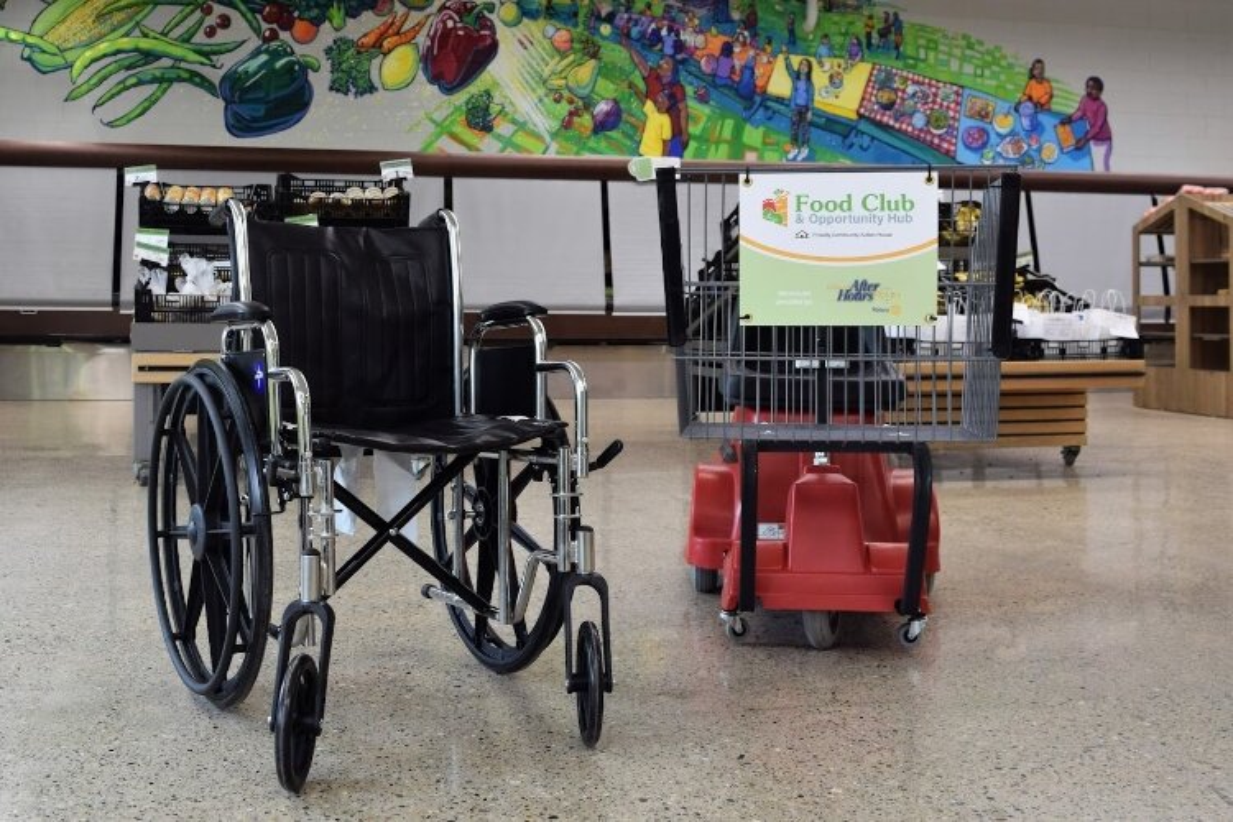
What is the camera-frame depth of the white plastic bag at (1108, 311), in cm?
622.3
